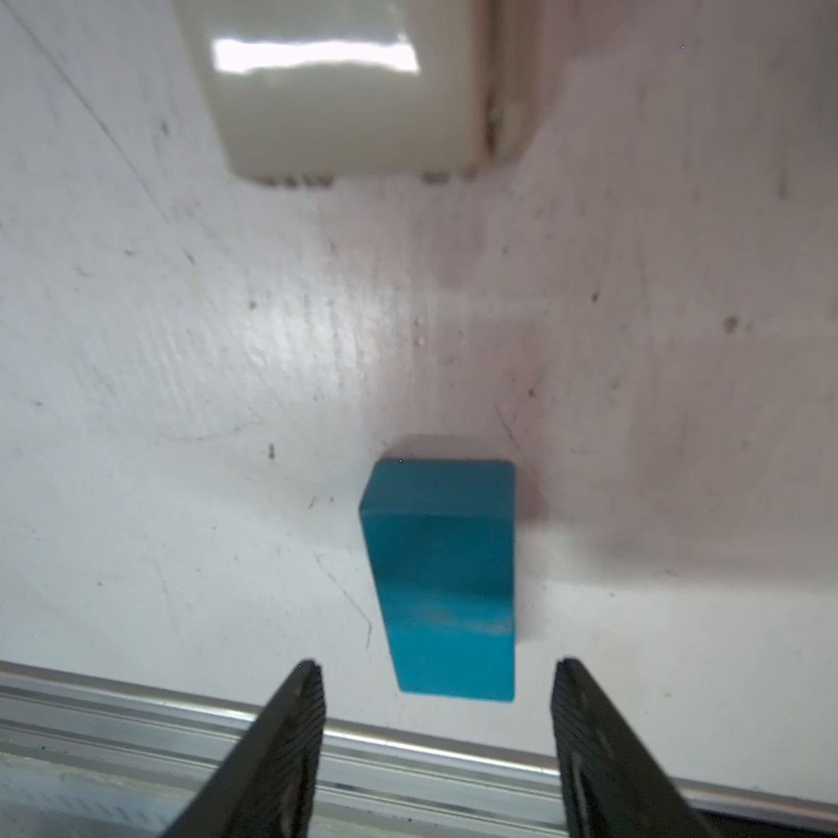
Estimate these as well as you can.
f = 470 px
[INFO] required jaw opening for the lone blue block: 1 inch
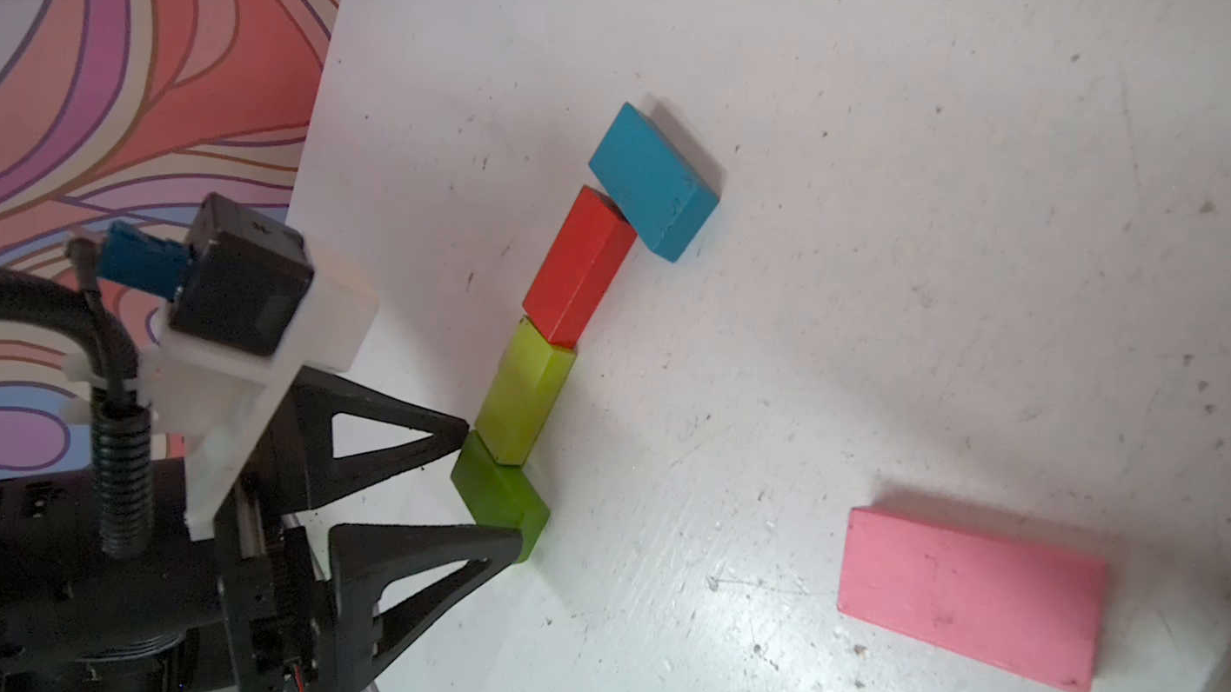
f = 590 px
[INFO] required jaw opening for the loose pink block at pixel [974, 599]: 1 inch
